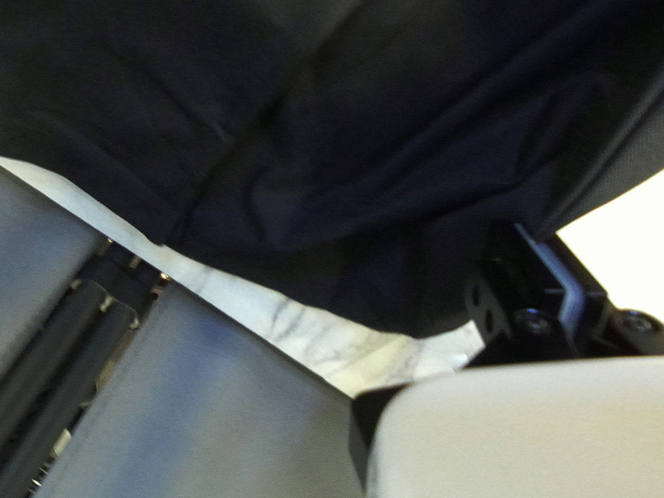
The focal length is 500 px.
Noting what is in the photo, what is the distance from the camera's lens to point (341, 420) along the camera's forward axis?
392mm

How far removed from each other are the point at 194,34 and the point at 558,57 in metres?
0.142

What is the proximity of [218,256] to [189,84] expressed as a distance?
0.100 meters

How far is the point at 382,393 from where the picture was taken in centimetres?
10.2

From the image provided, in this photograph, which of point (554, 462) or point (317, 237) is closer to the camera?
point (554, 462)

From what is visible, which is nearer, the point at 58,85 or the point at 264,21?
the point at 264,21

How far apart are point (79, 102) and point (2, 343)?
136 mm

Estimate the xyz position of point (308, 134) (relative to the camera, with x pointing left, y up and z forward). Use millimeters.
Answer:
(11, 52, 227)

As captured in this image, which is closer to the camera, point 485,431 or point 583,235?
point 485,431

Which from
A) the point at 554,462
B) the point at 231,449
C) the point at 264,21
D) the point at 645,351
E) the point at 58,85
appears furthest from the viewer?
the point at 231,449

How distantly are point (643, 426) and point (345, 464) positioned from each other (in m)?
0.337

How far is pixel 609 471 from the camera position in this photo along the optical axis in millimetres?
63

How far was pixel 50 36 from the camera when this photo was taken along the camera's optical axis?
0.723 ft

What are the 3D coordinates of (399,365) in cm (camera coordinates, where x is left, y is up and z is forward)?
(-4.6, -8.0, 34.2)

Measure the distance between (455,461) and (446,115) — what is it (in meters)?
0.161

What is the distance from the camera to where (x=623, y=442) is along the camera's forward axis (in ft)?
0.218

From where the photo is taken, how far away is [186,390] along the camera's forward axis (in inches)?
12.80

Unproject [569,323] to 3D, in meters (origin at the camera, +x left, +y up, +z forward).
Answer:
(-0.056, -0.018, 0.120)

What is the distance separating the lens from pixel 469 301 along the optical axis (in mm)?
149

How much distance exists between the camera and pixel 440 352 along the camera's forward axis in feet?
1.068

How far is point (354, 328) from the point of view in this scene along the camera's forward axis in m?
0.323

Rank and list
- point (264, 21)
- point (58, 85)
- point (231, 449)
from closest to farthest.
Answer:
point (264, 21) < point (58, 85) < point (231, 449)

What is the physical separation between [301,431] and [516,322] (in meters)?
0.287
